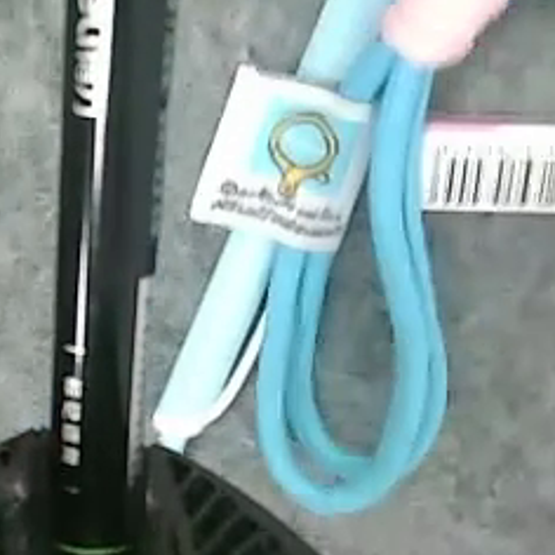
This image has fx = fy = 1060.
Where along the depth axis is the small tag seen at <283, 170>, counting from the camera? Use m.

0.204

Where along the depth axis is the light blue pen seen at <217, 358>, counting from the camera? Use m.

0.213

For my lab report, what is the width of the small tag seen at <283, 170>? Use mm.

29

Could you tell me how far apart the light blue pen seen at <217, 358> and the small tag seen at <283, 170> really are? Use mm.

40

